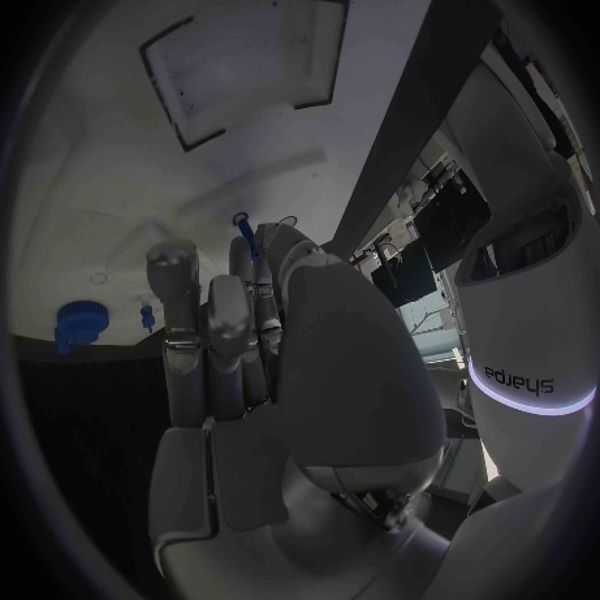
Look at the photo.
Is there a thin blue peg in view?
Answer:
Yes
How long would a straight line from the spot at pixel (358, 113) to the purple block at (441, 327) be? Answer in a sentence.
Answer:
No purple block in view, so I can't say.
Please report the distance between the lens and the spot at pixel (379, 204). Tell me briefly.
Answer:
9.5 in from the camera.
